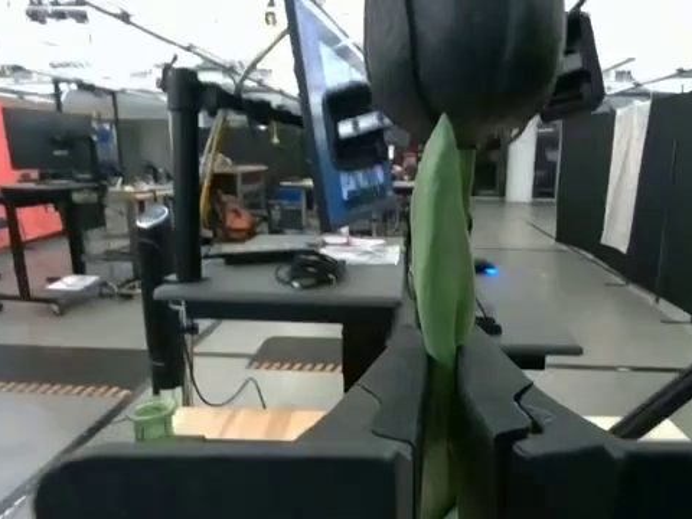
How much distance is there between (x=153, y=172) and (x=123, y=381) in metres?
2.984

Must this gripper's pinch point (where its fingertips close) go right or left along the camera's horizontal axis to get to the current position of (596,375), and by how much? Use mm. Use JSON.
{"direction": "right", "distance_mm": 1469}

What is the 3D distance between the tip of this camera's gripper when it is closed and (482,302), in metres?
0.955

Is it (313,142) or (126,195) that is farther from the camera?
(126,195)

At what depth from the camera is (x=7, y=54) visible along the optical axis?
4.838 meters

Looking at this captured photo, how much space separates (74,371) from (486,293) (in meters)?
2.665

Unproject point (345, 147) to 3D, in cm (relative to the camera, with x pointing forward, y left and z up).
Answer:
(33.8, 0.0, 8.0)

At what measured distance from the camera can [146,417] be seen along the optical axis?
0.502m

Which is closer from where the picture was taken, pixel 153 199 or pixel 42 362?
pixel 42 362

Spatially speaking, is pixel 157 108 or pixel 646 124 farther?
pixel 157 108

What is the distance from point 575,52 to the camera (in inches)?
10.93

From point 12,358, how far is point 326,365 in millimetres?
1961

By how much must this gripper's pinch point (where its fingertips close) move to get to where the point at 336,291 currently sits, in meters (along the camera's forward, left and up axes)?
(0.766, 0.035, -0.040)

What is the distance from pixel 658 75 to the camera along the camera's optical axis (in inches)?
163.08

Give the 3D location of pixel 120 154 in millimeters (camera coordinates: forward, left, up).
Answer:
(4771, 2192, 1022)

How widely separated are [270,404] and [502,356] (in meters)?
2.497

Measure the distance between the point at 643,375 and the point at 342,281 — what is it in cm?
249.4

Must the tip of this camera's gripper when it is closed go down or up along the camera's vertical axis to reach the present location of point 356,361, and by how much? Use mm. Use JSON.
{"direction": "down", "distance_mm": 173}

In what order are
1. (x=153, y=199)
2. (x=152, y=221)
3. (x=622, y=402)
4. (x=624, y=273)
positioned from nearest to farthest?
(x=152, y=221), (x=622, y=402), (x=624, y=273), (x=153, y=199)

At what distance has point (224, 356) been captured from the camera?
299.8 centimetres

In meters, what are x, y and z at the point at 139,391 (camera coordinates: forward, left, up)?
(2.601, 1.104, -0.711)

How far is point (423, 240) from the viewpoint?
0.092 m

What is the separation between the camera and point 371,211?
1.014m

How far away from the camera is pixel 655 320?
10.916 feet

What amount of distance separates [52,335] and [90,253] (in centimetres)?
165.5

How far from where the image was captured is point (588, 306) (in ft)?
12.079

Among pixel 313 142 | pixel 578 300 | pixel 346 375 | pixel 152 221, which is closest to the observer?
pixel 313 142
